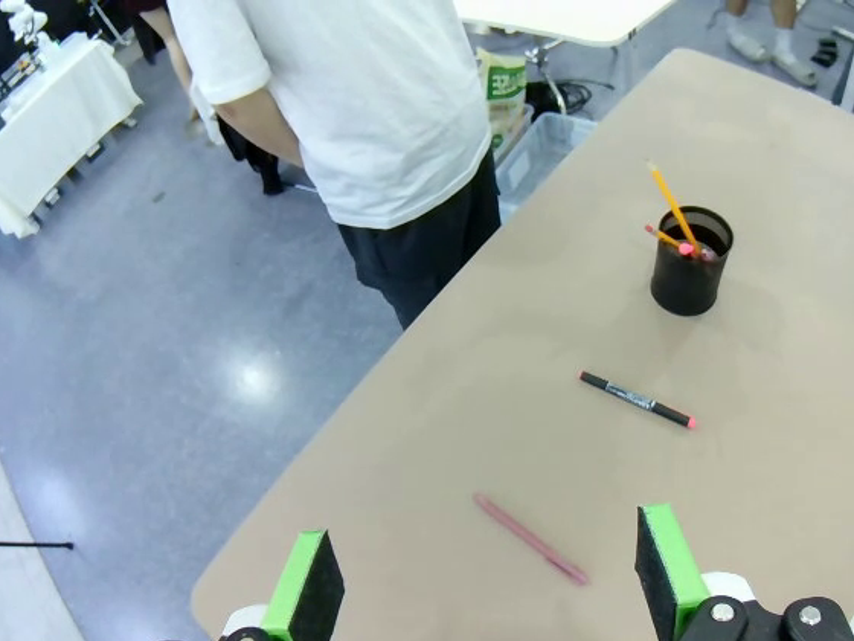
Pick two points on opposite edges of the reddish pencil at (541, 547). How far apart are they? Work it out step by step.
Actual span ≈ 14.3 cm
Endpoints: (474, 495), (586, 583)
Apparent span = sqrt((586 - 474)^2 + (583 - 495)^2) = 142 px
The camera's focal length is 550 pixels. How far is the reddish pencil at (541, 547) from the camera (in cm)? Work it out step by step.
Distance from the camera = focal length * actual span / apparent span = 550 * 14.3 / 142 = 55.4 cm
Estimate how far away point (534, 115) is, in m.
2.055
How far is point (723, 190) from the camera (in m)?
0.694
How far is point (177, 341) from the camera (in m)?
1.998
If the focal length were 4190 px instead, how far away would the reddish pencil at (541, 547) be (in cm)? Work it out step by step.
Distance from the camera = focal length * actual span / apparent span = 4190 * 14.3 / 142 = 422.0 cm
